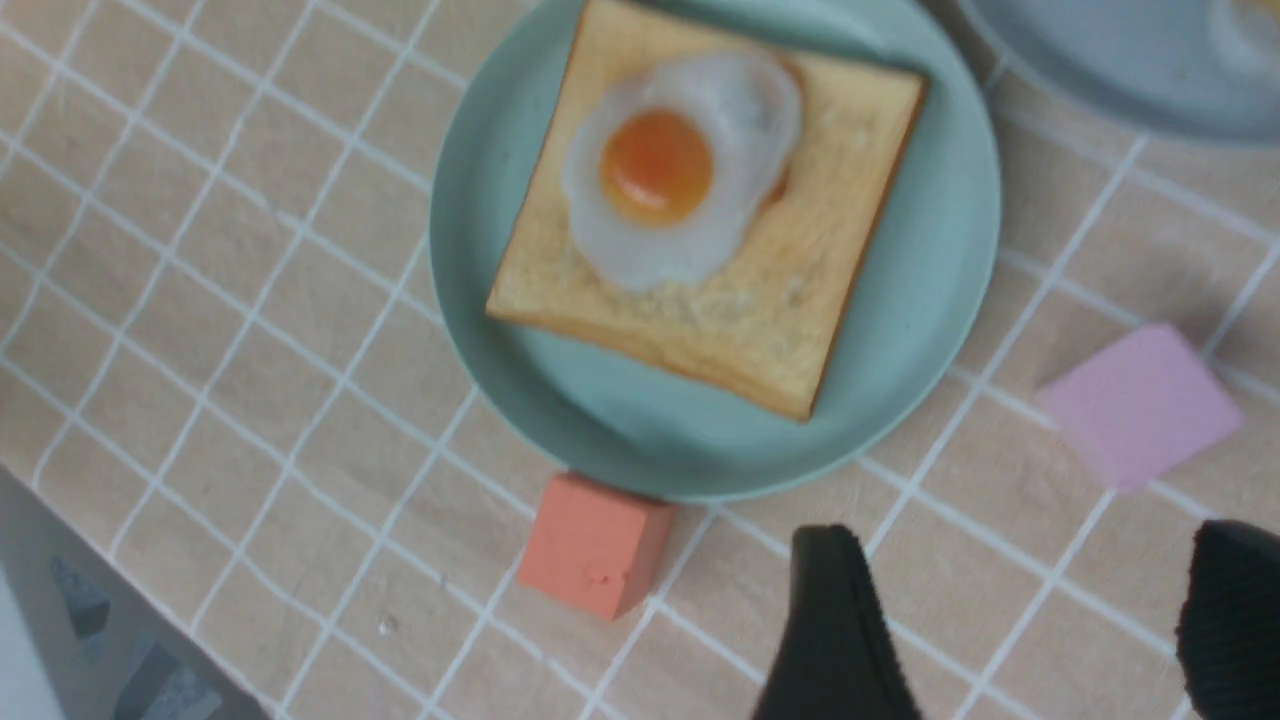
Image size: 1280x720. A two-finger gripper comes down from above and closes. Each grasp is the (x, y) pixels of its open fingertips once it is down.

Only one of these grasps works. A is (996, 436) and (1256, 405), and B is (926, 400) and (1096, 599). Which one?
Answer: A

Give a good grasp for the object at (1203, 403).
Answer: [[1033, 464], [1213, 350]]

